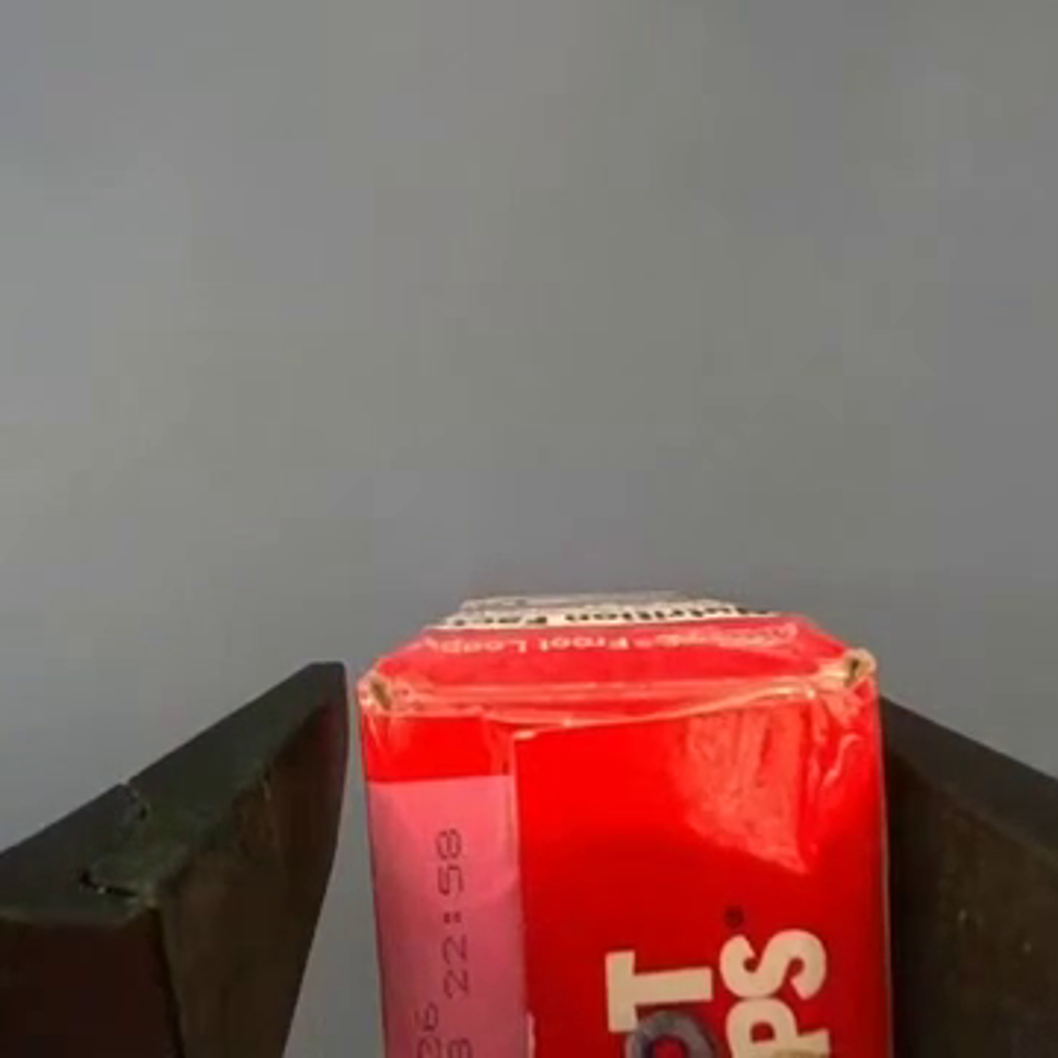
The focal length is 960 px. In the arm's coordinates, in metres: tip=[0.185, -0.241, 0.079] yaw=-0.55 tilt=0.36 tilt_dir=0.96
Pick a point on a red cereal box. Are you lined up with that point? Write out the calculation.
Red cereal box: at (621, 739)
Where the gripper would land: (563, 704)
Error right in the image ≈ 0.001 m
Error up in the image ≈ 0.003 m
Image right, in the arm's axes = (cos(yaw), sin(yaw)) = (cos(-0.55), sin(-0.55)) = (0.853, -0.523)
Image up, in the arm's axes = (-sin(yaw), cos(yaw)) = (0.523, 0.853)
Move = error right * image right + error up * image up = 0.001 * (0.853, -0.523) + 0.003 * (0.523, 0.853) = (0.002, 0.002) m
Target = tip + move = (0.185, -0.241) + (0.002, 0.002) = (0.187, -0.239) m
Length of the move = sqrt(0.002^2 + 0.002^2) = 0.003 m
Lined up (within 0.02 m)? 0.003 < 0.02, so yes
